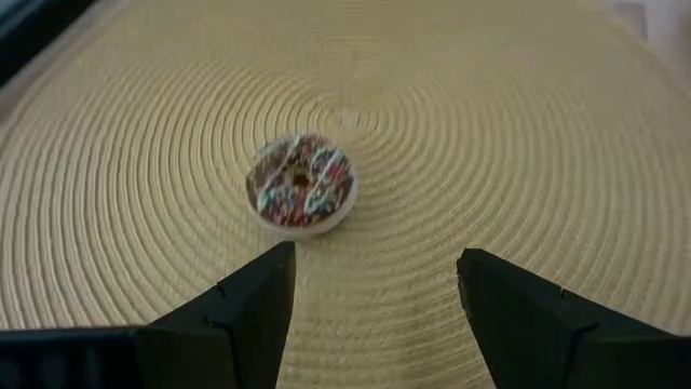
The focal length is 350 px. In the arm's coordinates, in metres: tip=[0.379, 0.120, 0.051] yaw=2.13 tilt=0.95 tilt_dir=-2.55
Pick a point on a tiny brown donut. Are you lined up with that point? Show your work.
Tiny brown donut: at (300, 177)
Spot straight below the gripper: (377, 298)
Gap right in the image ≈ -0.031 m
Gap up in the image ≈ 0.044 m
Image right, in the arm's axes = (cos(yaw), sin(yaw)) = (cos(2.13), sin(2.13)) = (-0.531, 0.848)
Image up, in the arm's axes = (-sin(yaw), cos(yaw)) = (-0.848, -0.531)
Move = gap right · image right + gap up · image up = -0.031 · (-0.531, 0.848) + 0.044 · (-0.848, -0.531) = (-0.021, -0.050) m
Target = tip + move = (0.379, 0.120) + (-0.021, -0.050) = (0.358, 0.070) m
Length of the move = √((-0.021)² + (-0.050)²) = 0.054 m
Lined up (within 0.02 m)? 0.054 ≥ 0.02, so no
